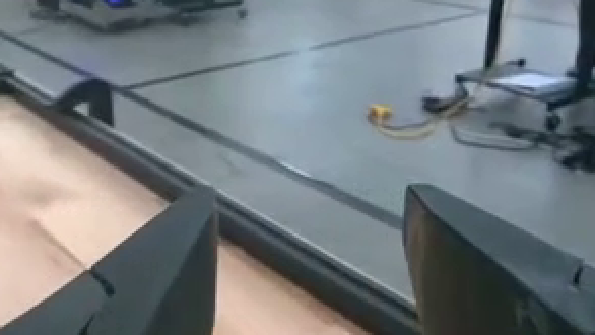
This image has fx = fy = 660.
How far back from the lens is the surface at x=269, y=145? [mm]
Estimated at 2908 millimetres.
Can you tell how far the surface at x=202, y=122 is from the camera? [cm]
It's 306.3 centimetres away.
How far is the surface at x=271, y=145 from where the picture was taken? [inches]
Around 114.6 inches.
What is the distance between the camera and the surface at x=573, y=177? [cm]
I'd estimate 264.8 centimetres.
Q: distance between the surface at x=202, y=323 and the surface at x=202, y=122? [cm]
Roughly 301.6 centimetres in a straight line.
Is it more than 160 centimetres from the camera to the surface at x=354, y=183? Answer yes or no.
yes
